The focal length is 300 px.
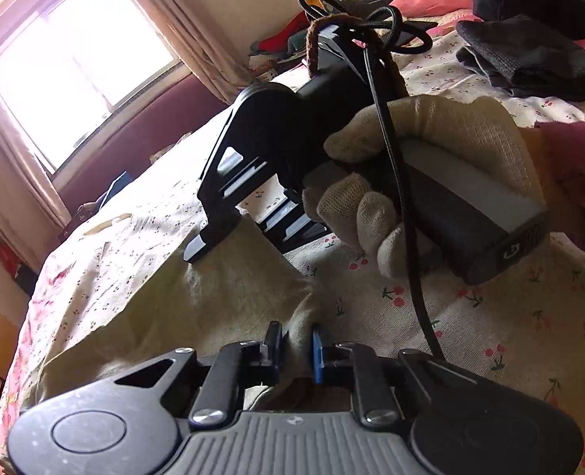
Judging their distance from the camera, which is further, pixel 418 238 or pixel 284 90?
pixel 284 90

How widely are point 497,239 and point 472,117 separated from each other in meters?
0.058

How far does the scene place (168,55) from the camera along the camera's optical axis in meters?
1.916

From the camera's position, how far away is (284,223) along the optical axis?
0.220m

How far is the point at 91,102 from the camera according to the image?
1.800m

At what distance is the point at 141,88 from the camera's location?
6.043ft

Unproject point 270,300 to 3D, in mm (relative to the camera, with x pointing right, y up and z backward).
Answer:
(-13, -38, -174)

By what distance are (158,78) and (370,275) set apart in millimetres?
2324

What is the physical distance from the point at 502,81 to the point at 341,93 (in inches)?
12.07

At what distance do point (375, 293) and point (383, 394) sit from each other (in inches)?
4.58

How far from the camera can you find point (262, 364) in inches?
3.79

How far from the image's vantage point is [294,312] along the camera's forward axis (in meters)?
0.162

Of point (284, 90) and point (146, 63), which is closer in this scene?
point (284, 90)

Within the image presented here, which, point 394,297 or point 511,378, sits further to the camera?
point 394,297

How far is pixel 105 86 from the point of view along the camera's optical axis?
1.798 m

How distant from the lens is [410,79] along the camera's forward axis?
1.244ft

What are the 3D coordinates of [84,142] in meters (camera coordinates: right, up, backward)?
(-1.566, 0.757, -1.743)
